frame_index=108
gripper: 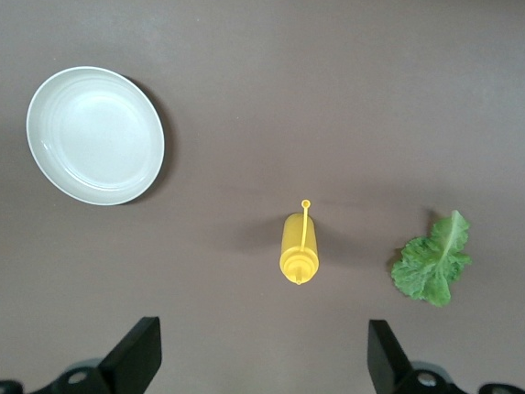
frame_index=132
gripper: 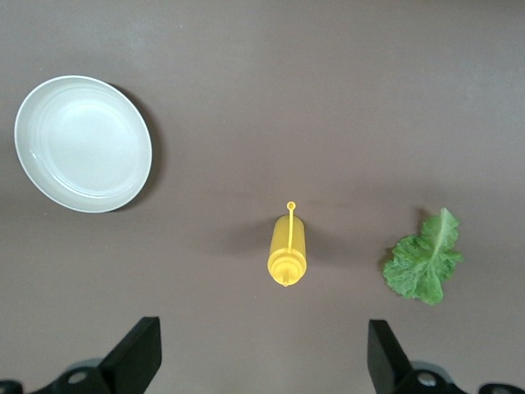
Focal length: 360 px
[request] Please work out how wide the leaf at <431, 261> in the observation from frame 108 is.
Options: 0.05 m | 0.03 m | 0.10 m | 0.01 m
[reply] 0.10 m
